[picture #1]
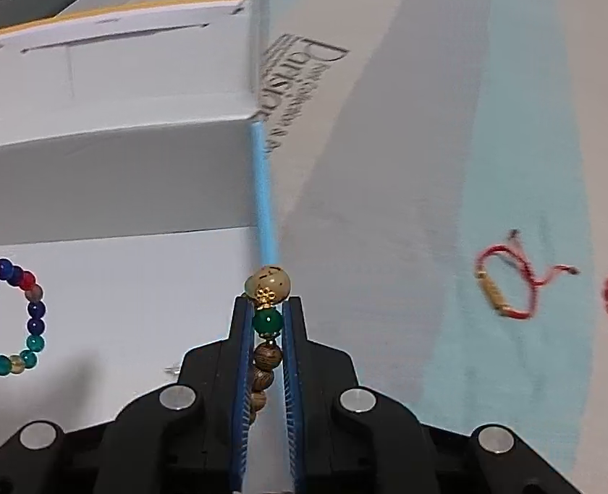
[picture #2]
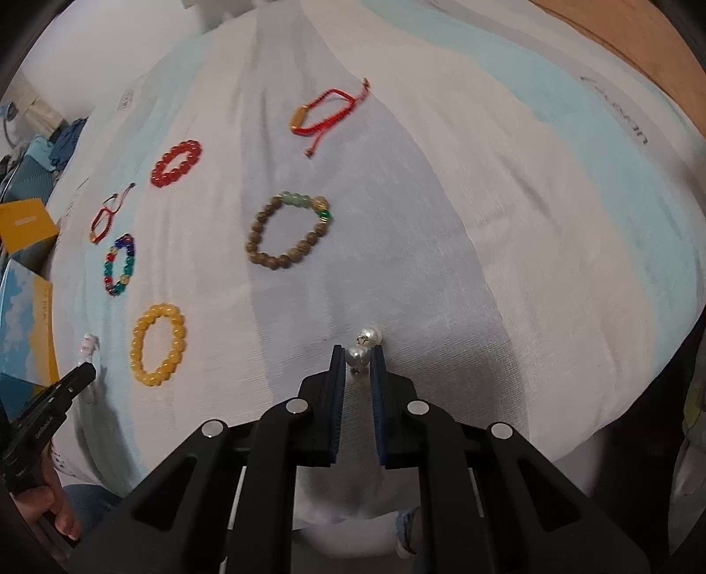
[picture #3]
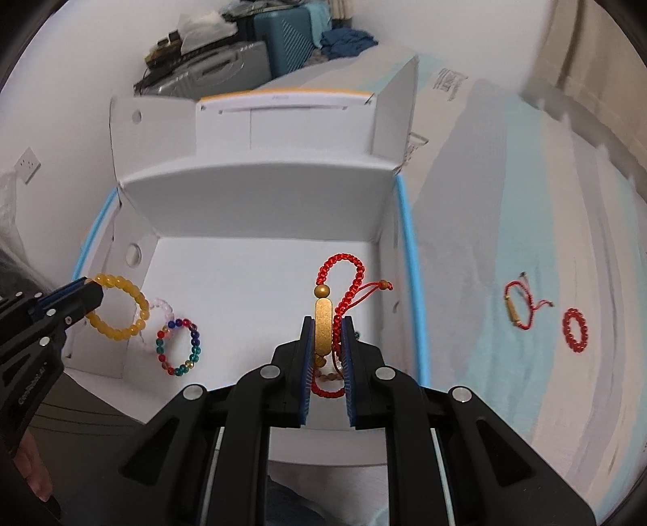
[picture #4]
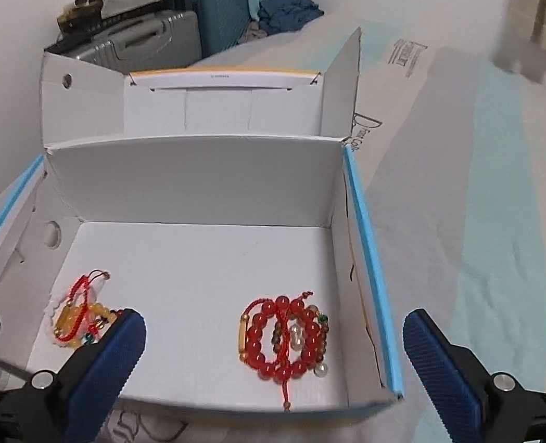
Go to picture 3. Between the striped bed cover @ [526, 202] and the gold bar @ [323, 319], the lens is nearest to the gold bar.
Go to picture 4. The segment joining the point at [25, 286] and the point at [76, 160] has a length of 0.151 metres.
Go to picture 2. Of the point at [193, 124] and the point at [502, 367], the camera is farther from the point at [193, 124].
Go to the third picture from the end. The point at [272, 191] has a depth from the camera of 0.197 metres.
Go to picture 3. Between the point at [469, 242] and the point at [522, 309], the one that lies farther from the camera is the point at [469, 242].
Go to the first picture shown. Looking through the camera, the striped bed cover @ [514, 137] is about 0.462 metres away.
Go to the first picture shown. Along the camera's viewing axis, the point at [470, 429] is 0.291 metres out.
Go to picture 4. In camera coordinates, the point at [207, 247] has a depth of 0.356 metres.
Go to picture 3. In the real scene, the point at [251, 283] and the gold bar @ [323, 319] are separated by 0.193 metres, point to point.
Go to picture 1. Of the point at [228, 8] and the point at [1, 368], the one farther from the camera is the point at [228, 8].
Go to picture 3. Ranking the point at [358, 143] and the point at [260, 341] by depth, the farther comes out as the point at [358, 143].
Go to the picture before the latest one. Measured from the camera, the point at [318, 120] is 0.390 metres away.
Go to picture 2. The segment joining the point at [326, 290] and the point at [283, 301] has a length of 0.029 metres.
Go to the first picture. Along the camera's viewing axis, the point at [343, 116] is 0.471 metres out.
